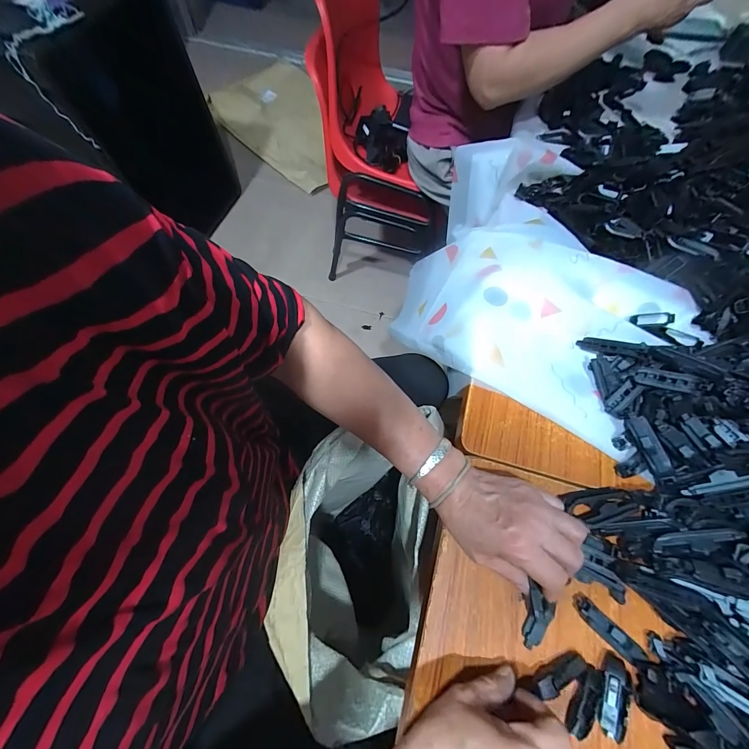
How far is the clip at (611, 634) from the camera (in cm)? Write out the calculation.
Edge pixels: (574, 597), (645, 662)
Actual span ≈ 9.1 cm
Span in the image = √((645 - 574)² + (662 - 597)²) = 96 px
Focal length ≈ 340 px
Depth = focal length · actual span / span in the image = 340 · 9.1 / 96 = 32.2 cm
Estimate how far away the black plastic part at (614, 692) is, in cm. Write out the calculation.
Edge pixels: (617, 656), (612, 740)
Actual span ≈ 7.4 cm
Span in the image = √((617 - 612)² + (740 - 656)²) = 84 px
Depth = focal length · actual span / span in the image = 340 · 7.4 / 84 = 30.0 cm
